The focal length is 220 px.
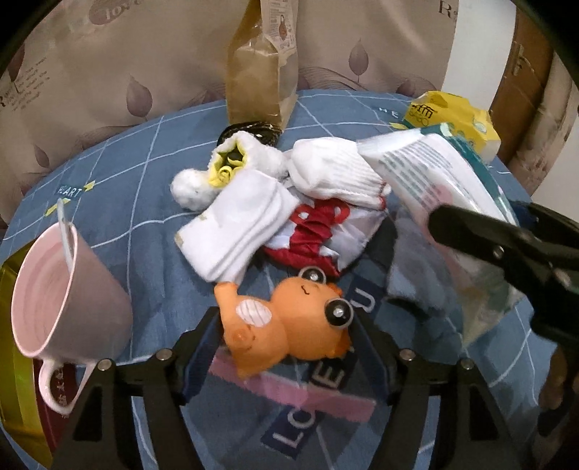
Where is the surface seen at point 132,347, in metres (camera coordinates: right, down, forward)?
(-0.114, 0.074, 0.125)

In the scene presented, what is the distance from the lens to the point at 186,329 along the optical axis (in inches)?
5.34

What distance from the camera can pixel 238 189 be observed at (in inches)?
5.77

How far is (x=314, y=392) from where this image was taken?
11.7 centimetres

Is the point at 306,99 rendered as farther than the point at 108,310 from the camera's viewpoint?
Yes

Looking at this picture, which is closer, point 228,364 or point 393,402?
point 393,402

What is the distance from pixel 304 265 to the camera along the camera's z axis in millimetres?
137

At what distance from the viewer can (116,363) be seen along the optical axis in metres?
0.12

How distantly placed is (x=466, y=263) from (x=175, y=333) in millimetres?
178

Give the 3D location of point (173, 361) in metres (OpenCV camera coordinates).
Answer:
(-0.042, 0.042, 0.067)

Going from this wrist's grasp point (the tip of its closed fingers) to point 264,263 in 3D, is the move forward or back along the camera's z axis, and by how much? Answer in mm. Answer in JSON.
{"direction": "forward", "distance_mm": 36}

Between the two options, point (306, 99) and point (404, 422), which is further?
point (306, 99)

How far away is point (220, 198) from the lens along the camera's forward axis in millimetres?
153

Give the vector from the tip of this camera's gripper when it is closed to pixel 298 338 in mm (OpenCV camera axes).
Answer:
(7, 10, -25)

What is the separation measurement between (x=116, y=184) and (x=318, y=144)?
0.840ft

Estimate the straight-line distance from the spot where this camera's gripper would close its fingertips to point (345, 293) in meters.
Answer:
0.05

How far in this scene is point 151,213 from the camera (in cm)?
19.2

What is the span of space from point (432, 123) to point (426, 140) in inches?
10.36

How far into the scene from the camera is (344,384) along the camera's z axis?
0.393 ft

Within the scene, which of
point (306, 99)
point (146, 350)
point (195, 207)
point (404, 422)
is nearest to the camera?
point (404, 422)

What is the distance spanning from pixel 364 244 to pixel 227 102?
0.24m

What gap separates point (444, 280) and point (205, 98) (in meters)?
0.46

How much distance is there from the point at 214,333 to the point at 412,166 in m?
0.12

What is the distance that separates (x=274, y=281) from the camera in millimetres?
159

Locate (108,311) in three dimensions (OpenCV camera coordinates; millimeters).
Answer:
(-115, 41, 106)

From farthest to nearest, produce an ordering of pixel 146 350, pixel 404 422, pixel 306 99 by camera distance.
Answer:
pixel 306 99, pixel 146 350, pixel 404 422

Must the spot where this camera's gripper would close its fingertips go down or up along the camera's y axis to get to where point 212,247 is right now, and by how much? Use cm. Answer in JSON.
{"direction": "up", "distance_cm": 3.6}
